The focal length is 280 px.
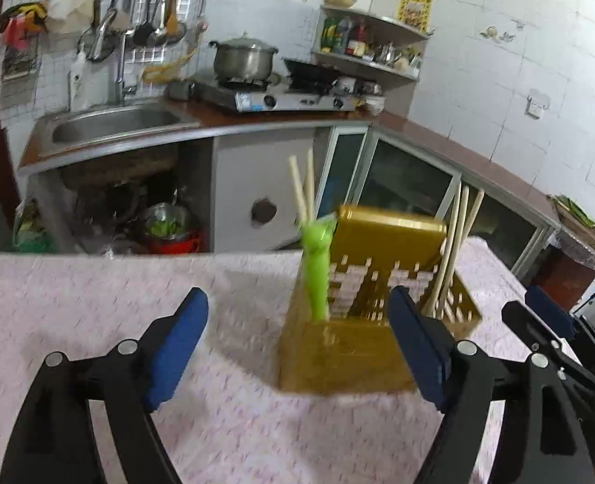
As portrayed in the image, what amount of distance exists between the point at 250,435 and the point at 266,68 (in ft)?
3.794

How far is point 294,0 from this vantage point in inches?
46.52

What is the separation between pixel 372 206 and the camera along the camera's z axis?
62.30 inches

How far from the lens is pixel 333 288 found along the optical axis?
261 millimetres

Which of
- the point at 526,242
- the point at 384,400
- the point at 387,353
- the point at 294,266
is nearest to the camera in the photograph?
the point at 387,353

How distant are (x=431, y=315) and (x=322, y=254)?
143mm

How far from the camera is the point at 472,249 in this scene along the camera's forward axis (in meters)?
0.517

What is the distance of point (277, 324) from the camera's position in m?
0.312

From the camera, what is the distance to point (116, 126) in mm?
722

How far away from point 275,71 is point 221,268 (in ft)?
4.792

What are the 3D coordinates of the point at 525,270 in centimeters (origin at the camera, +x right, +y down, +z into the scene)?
(107.0, 15.8, 99.8)

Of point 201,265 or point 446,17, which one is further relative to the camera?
point 446,17

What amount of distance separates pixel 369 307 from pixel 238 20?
1.469m

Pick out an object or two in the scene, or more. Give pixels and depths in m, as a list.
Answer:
- gas stove (278, 97): 0.967 m
- pink-clothed table (69, 293): 0.262 m
- green-handled utensil (319, 266): 0.191 m
- sink (114, 125): 0.725 m
- golden-yellow slotted utensil holder (342, 348): 0.197 m
- steel pot (244, 59): 0.891 m

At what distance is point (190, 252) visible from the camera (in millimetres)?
1094

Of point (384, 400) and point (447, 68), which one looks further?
point (447, 68)

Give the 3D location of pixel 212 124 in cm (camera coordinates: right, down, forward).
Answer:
(-27.3, -37.1, 81.2)

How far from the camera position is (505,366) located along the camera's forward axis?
64 millimetres
